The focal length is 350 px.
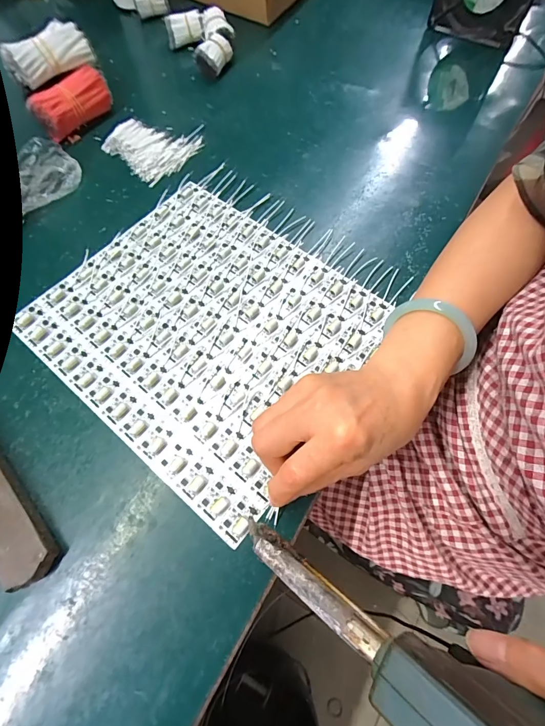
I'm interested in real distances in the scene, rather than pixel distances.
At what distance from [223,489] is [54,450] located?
14.2 centimetres

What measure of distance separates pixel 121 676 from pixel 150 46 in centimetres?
83.9

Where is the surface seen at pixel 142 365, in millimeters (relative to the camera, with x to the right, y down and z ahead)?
(-115, 2, 311)

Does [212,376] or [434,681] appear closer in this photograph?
[434,681]

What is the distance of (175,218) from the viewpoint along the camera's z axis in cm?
38.3

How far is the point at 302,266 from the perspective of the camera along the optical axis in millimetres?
349

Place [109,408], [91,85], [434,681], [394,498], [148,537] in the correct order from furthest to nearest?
[91,85]
[394,498]
[109,408]
[148,537]
[434,681]

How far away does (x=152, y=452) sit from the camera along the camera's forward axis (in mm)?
279

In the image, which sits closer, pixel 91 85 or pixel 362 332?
pixel 362 332

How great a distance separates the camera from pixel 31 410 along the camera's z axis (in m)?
0.300

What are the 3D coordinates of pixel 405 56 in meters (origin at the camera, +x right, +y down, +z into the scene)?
(0.195, -0.449, 0.513)

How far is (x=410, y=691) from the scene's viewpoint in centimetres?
13.7

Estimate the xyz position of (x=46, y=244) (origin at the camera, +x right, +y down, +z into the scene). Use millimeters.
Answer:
(-243, -127, 378)

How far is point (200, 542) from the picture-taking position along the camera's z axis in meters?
0.253

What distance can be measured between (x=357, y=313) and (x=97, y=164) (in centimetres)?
37.2

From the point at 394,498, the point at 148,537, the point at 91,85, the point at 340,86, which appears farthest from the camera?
the point at 340,86

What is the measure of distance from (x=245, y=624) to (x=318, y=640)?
0.780m

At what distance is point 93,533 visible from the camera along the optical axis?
259 millimetres

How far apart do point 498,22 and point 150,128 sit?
48.5 cm

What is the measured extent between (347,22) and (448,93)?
195mm

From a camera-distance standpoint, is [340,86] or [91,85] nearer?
[91,85]

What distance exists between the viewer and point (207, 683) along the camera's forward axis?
0.222m

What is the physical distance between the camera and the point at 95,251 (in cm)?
37.0
